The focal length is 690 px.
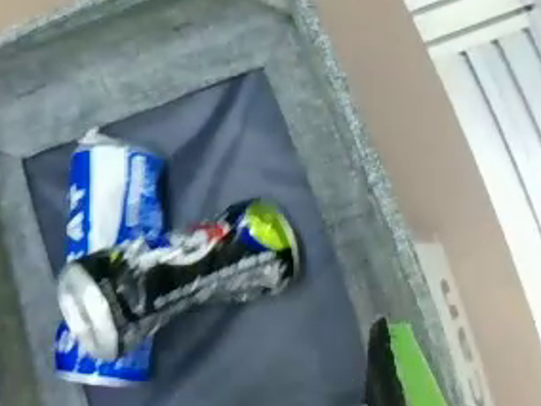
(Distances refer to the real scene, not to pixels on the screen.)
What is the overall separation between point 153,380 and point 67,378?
0.052m

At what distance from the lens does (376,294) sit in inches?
14.46

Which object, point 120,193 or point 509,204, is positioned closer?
point 120,193

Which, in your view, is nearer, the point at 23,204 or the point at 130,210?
the point at 130,210

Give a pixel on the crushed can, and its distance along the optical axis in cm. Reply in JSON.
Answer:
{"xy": [187, 267], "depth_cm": 32.8}

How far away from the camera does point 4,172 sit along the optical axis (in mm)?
396

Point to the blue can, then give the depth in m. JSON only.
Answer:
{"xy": [111, 239], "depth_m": 0.343}

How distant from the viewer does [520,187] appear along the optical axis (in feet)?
1.688

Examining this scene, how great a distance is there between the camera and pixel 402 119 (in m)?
0.398

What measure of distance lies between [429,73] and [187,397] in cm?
23.2

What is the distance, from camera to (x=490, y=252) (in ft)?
1.240

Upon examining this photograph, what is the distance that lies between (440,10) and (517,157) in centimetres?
13.4

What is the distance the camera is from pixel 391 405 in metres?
0.124

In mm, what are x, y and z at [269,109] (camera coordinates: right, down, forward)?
(0, -53, 396)

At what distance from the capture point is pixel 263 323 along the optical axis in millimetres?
375

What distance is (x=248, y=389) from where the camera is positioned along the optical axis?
368mm

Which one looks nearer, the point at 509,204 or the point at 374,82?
the point at 374,82

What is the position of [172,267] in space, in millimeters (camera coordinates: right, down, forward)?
(-46, 31, 324)

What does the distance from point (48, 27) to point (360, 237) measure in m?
0.202
